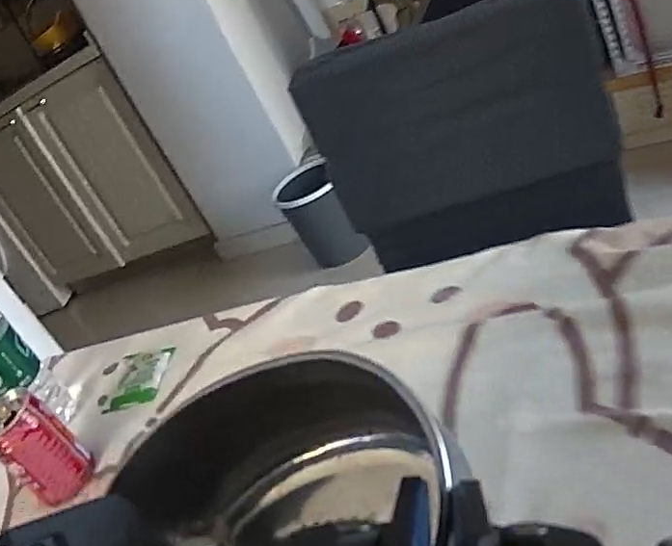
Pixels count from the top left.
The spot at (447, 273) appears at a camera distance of 58.1 cm.
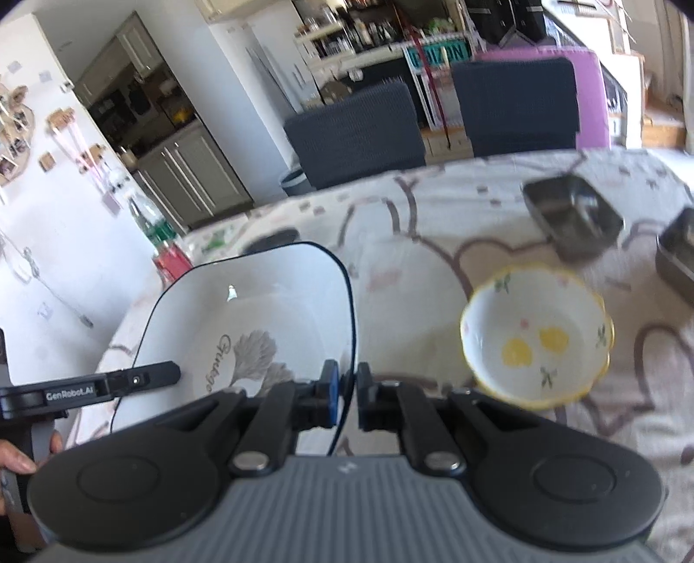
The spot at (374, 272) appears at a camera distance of 45.9 cm.
